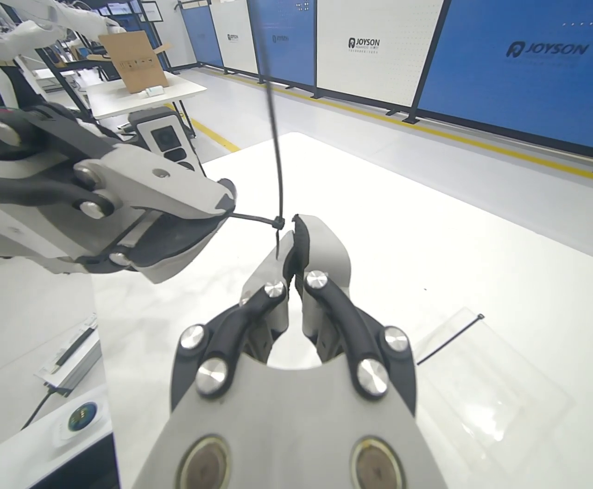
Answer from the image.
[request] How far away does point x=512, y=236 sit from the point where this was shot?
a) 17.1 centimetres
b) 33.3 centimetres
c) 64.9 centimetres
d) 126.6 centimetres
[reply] b) 33.3 centimetres
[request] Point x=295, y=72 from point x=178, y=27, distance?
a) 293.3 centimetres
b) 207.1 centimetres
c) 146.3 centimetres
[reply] a) 293.3 centimetres
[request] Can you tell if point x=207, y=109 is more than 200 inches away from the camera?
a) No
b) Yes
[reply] a) No
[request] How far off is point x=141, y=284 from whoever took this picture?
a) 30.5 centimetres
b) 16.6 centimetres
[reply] a) 30.5 centimetres
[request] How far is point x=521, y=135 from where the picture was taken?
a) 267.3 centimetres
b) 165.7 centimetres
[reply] b) 165.7 centimetres
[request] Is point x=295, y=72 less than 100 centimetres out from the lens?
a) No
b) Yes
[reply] a) No
